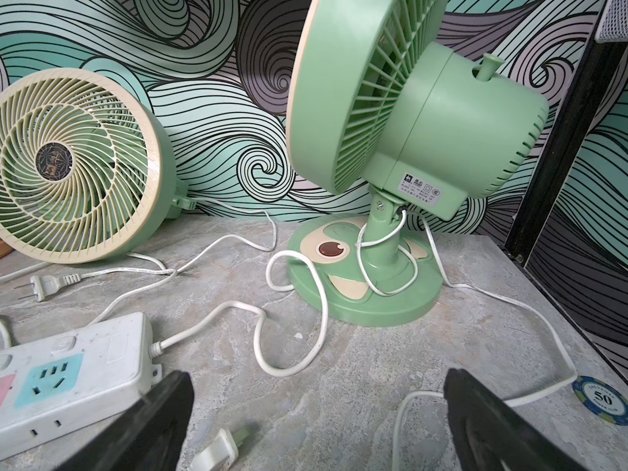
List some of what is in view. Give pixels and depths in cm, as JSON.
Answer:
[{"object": "loose white plug", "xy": [219, 450], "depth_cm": 18.8}]

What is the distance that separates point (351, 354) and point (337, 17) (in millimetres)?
267

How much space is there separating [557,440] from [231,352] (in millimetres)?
289

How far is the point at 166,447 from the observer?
8.4 cm

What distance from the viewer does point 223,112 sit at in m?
0.45

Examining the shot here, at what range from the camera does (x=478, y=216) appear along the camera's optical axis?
0.49 meters

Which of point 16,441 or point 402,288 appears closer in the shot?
point 16,441

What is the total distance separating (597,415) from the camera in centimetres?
22.7

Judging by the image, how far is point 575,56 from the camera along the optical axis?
37.2 cm

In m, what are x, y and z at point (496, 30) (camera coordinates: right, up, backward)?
(0.256, 0.269, -0.369)

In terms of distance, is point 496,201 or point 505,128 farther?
point 496,201

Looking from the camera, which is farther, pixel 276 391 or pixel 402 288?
pixel 402 288

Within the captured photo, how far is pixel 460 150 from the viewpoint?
22.7cm

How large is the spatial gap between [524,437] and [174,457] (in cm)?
10.3

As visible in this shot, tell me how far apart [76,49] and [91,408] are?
0.52 m

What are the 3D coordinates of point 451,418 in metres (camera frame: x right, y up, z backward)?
(0.050, -0.062, -0.097)

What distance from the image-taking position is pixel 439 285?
33.8 cm

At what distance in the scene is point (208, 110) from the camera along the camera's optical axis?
0.45 m
